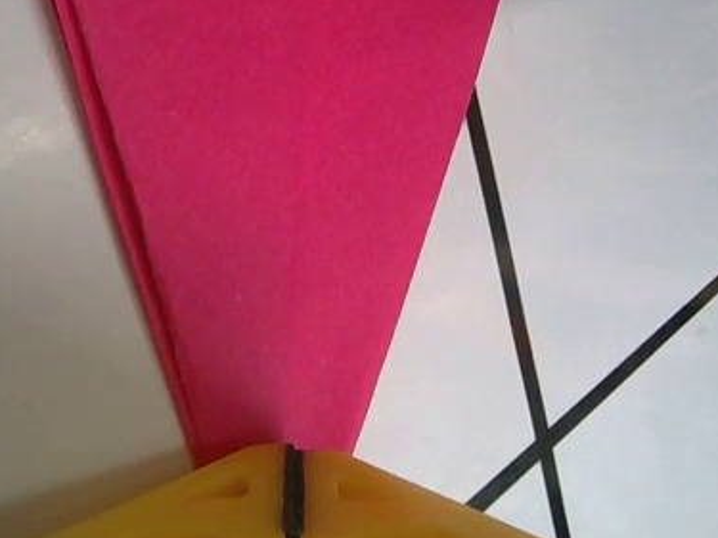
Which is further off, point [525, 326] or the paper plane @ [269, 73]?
Point [525, 326] is farther.
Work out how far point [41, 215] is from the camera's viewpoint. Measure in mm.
Approximately 75 millimetres.
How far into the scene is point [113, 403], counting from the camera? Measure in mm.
It's about 83 millimetres away.
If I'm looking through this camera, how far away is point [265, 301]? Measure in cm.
9.4 centimetres from the camera.
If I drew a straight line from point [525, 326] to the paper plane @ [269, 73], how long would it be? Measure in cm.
They're about 6.6 centimetres apart.
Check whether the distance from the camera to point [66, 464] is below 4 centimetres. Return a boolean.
False
